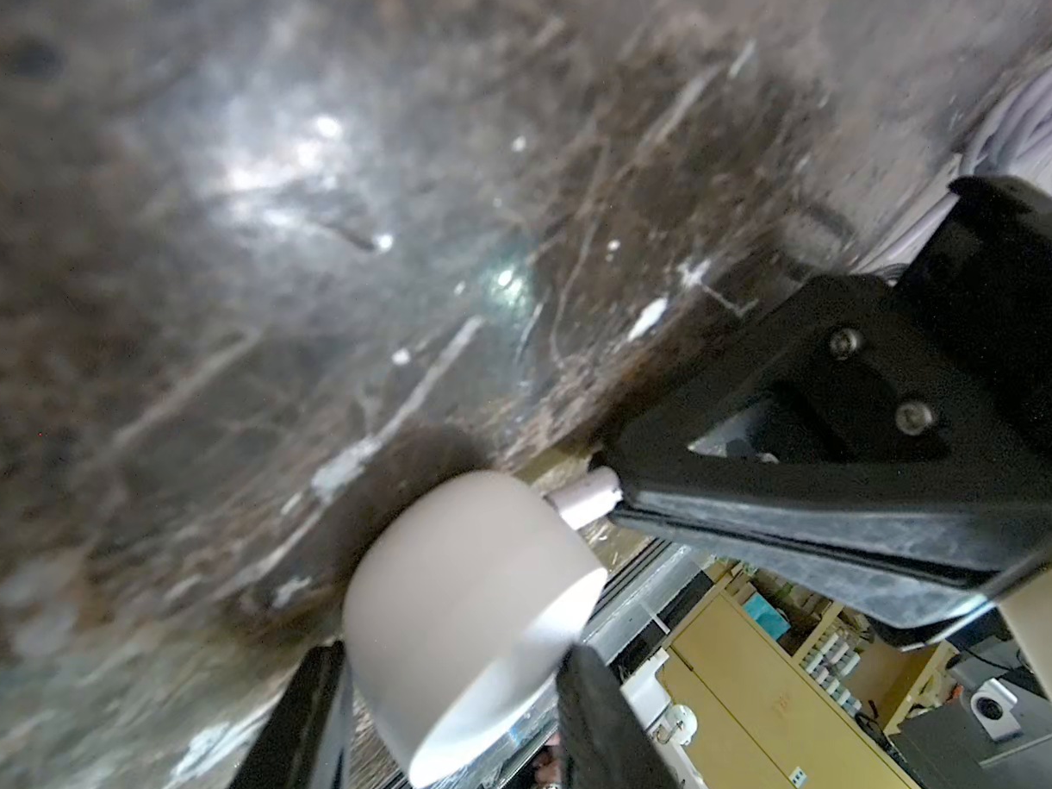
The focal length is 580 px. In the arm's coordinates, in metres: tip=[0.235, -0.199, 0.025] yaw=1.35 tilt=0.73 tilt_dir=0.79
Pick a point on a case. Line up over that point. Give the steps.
Case: at (460, 608)
Spot straight below the gripper: (449, 673)
Gap right in the picture ≈ 0.001 m
Gap up in the picture ≈ 0.026 m
Picture right, in the arm's axes = (cos(yaw), sin(yaw)) = (cos(1.35), sin(1.35)) = (0.219, 0.976)
Picture up, in the arm's axes = (-sin(yaw), cos(yaw)) = (-0.976, 0.219)
Move = gap right × picture right + gap up × picture up = 0.001 × (0.219, 0.976) + 0.026 × (-0.976, 0.219) = (-0.025, 0.007) m
Target = tip + move = (0.235, -0.199) + (-0.025, 0.007) = (0.210, -0.192) m
Length of the move = √((-0.025)² + 0.007²) = 0.026 m
Lined up to begin with (within 0.02 m)? 0.026 ≥ 0.02, so no
